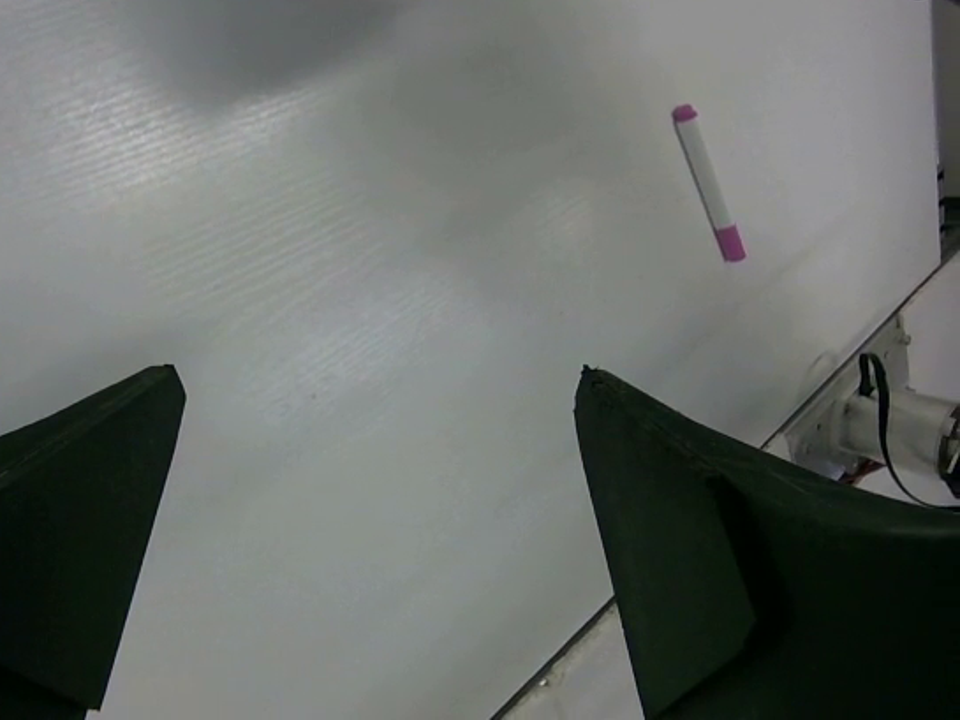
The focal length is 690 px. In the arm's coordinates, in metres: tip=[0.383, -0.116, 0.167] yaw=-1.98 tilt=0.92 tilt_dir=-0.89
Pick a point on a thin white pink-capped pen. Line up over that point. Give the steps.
Thin white pink-capped pen: at (684, 113)
Spot straight below the gripper: (185, 317)
Offset right in the image ≈ 0.309 m
Offset up in the image ≈ 0.109 m
Image right, in the arm's axes = (cos(yaw), sin(yaw)) = (cos(-1.98), sin(-1.98)) = (-0.398, -0.917)
Image up, in the arm's axes = (-sin(yaw), cos(yaw)) = (0.917, -0.398)
Move = offset right * image right + offset up * image up = 0.309 * (-0.398, -0.917) + 0.109 * (0.917, -0.398) = (-0.023, -0.327) m
New position = tip + move = (0.383, -0.116) + (-0.023, -0.327) = (0.360, -0.443) m
Length of the move = sqrt((-0.023)^2 + (-0.327)^2) = 0.328 m
Lined up already (within 0.02 m)? 0.328 >= 0.02, so no
